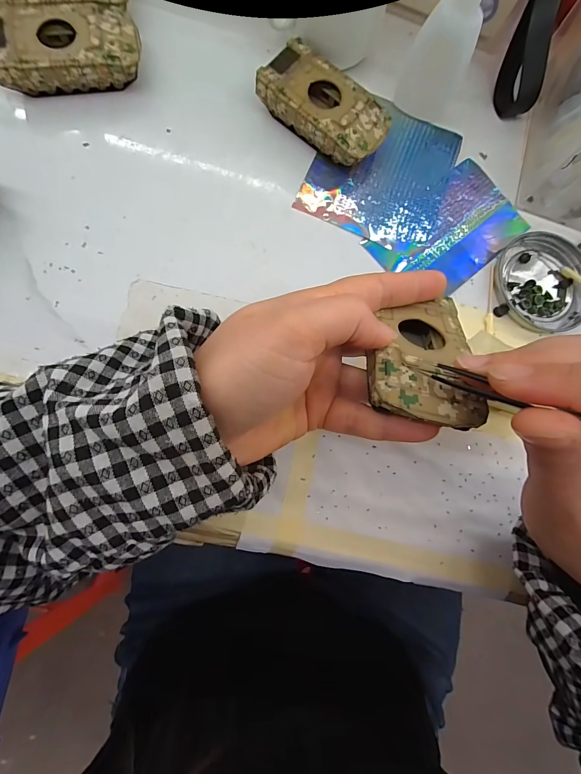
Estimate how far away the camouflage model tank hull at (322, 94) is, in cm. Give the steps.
Edge pixels: (266, 64), (376, 150)
Physical size ≈ 10.5 cm
Size in pixels = √((376 - 266)² + (150 - 64)²) = 140 px
Focal length ≈ 330 px
Distance from the camera = focal length · physical size / size in pixels = 330 · 10.5 / 140 = 24.8 cm
